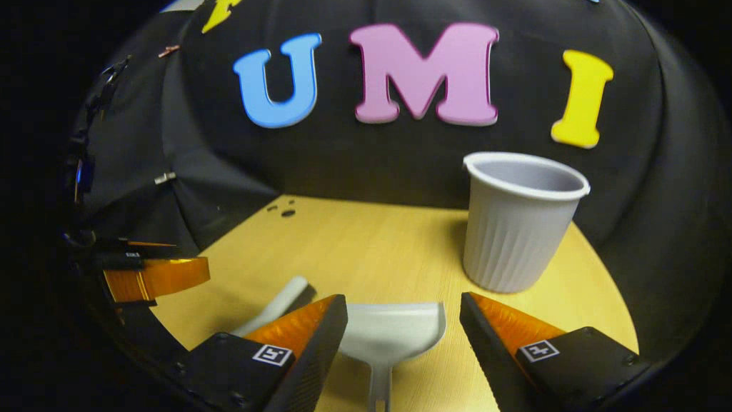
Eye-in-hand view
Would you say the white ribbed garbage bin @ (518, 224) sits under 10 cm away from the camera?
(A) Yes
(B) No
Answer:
(B) No
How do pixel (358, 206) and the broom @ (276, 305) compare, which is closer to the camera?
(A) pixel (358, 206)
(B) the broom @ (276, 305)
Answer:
(B) the broom @ (276, 305)
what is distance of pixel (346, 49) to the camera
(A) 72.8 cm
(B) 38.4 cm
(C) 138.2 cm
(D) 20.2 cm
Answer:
(B) 38.4 cm
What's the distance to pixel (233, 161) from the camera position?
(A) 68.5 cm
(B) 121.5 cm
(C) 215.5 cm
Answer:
(A) 68.5 cm
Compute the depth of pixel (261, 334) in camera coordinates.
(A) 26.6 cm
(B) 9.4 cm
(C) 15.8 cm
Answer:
(B) 9.4 cm
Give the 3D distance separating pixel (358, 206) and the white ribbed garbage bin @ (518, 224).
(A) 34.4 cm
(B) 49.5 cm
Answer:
(B) 49.5 cm
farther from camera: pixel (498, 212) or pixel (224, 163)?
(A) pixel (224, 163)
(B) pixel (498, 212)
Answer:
(A) pixel (224, 163)
